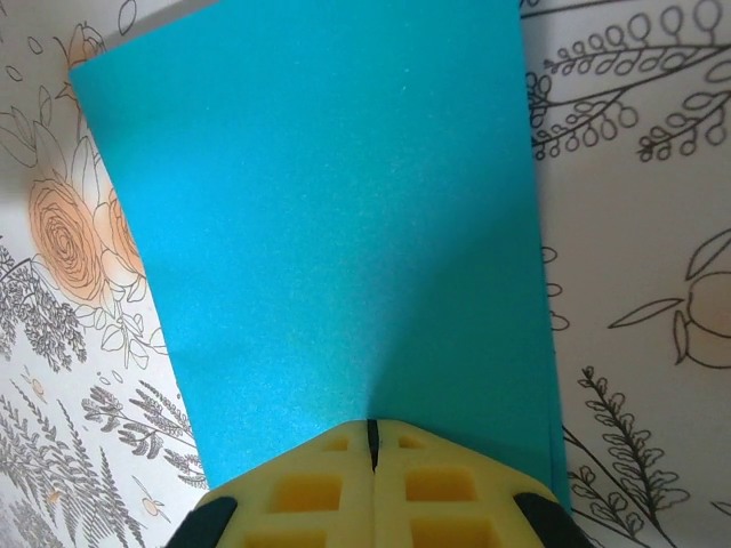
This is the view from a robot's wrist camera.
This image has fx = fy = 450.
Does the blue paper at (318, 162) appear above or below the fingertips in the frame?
In the frame, the blue paper at (318, 162) is above the fingertips.
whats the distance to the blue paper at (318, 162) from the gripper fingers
The blue paper at (318, 162) is 0.058 metres away.
